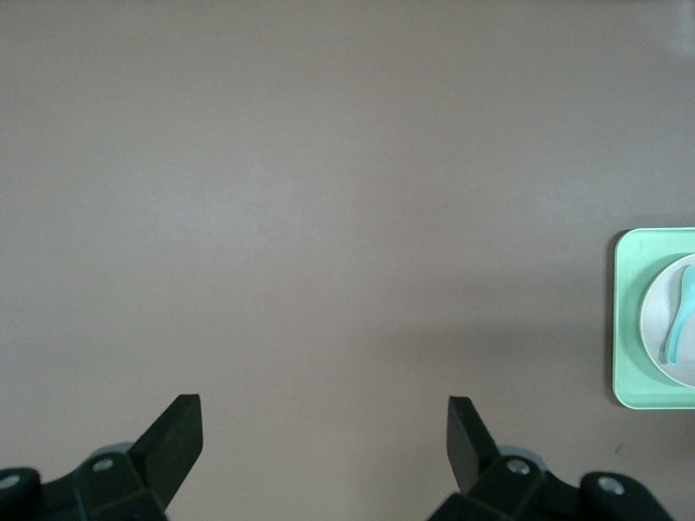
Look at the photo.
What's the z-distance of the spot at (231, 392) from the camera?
0.629 m
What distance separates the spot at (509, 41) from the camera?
0.600 m
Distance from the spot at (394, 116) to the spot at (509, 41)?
0.197 m
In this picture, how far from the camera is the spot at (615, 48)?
0.597 m
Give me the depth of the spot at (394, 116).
0.608 m
